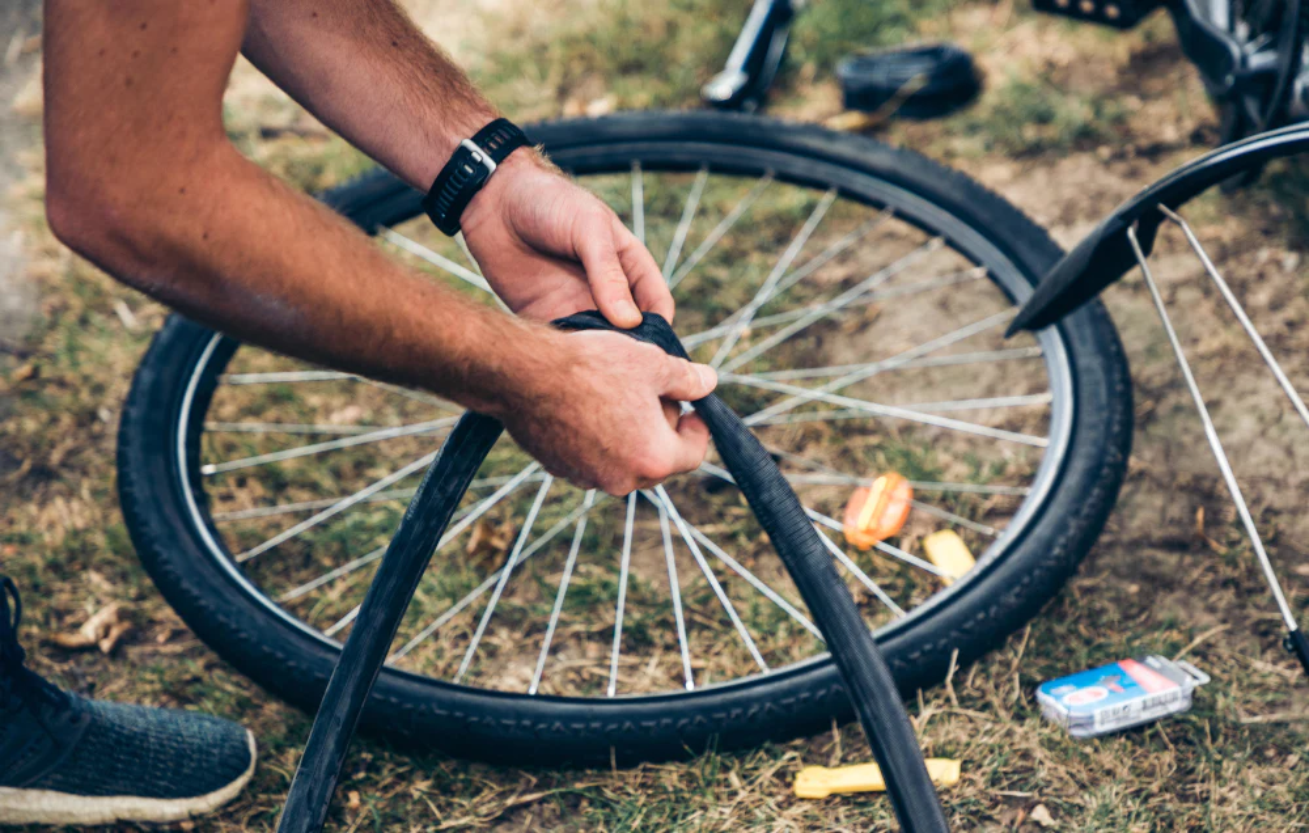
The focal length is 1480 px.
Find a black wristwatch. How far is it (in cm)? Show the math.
Position in the image: (470, 172)
Endpoints: (432, 222), (511, 122)
Apparent span = √((511 − 432)² + (222 − 122)²) = 127 px
Physical span ≈ 7.3 cm
Distance = focal length × physical span ÷ apparent span = 1480 × 7.3 ÷ 127 = 85.1 cm
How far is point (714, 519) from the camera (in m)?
1.037
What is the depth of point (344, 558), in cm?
104.9
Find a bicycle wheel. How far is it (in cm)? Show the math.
Position in the image: (685, 561)
Endpoints: (159, 576), (1117, 356)
Apparent span = √((1117 − 159)² + (576 − 356)²) = 983 px
Physical span ≈ 69.6 cm
Distance = focal length × physical span ÷ apparent span = 1480 × 69.6 ÷ 983 = 104.8 cm
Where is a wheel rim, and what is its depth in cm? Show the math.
Position in the image: (680, 497)
Endpoints: (234, 575), (1053, 333)
Apparent span = √((1053 − 234)² + (575 − 333)²) = 854 px
Physical span ≈ 61.0 cm
Distance = focal length × physical span ÷ apparent span = 1480 × 61.0 ÷ 854 = 105.7 cm
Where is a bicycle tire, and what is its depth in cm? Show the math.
Position in the image: (638, 718)
Endpoints: (159, 584), (1125, 427)
Apparent span = √((1125 − 159)² + (584 − 427)²) = 979 px
Physical span ≈ 61.9 cm
Distance = focal length × physical span ÷ apparent span = 1480 × 61.9 ÷ 979 = 93.6 cm
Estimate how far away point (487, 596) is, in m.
1.017
